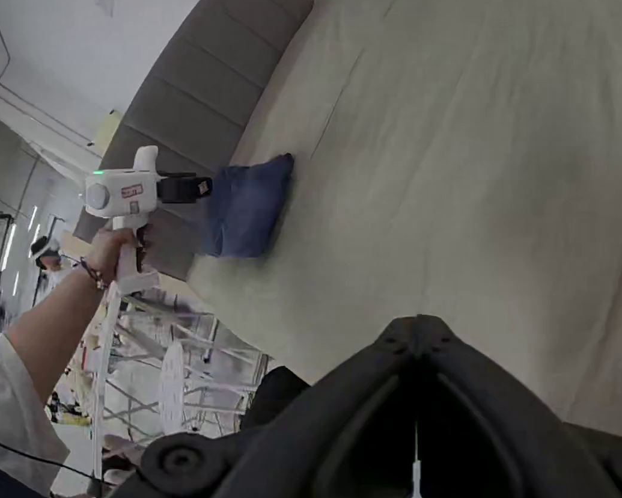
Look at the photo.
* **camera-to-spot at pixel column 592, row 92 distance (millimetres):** 193
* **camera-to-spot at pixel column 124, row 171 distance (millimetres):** 488
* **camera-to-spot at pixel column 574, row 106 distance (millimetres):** 206
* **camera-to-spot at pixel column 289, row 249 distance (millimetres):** 532
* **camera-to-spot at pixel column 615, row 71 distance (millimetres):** 174
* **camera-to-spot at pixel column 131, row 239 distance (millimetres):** 523
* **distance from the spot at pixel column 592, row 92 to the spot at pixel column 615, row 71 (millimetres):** 30
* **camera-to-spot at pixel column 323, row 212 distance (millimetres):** 482
